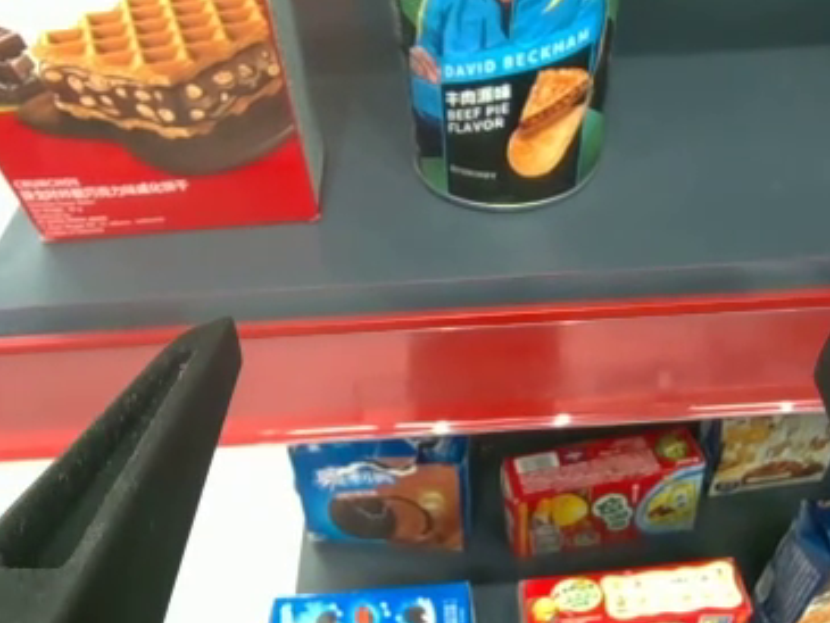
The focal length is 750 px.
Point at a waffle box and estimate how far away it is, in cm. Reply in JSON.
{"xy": [121, 80], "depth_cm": 20.4}
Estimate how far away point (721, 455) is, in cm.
57.3
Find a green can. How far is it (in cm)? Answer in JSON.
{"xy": [505, 35], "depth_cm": 20.4}
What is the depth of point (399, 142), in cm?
27.3
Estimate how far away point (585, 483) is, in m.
0.53
